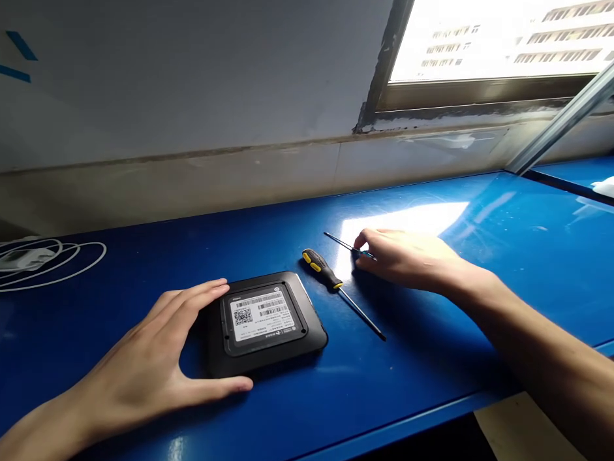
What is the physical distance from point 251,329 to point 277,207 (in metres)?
0.279

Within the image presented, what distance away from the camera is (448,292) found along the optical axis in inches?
7.33

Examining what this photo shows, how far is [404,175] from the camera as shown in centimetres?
50.8

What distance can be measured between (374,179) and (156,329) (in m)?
0.503

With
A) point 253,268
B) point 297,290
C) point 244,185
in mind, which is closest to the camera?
point 297,290

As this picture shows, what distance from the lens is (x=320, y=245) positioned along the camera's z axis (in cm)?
31.8

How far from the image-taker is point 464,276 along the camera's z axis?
0.186 m

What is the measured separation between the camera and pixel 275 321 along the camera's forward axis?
7.94 inches

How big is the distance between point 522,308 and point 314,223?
0.259 metres

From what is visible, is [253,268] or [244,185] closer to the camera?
[253,268]

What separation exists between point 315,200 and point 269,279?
25.6 cm

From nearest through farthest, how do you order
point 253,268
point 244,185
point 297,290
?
point 297,290, point 253,268, point 244,185

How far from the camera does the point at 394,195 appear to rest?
452 millimetres

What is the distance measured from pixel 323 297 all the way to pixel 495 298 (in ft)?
0.489

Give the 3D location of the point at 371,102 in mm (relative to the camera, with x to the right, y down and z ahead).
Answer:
(107, -289, 361)

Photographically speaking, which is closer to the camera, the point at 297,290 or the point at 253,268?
the point at 297,290

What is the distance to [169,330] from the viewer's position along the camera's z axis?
0.158m

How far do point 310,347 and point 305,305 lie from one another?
4.6 centimetres

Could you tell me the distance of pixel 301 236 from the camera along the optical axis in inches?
13.03

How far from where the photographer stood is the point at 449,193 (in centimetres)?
46.8

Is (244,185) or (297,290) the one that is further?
(244,185)

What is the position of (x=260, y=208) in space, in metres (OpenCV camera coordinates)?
(-0.092, -0.057, 0.396)

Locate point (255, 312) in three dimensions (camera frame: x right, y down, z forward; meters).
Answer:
(-0.053, 0.111, 0.207)
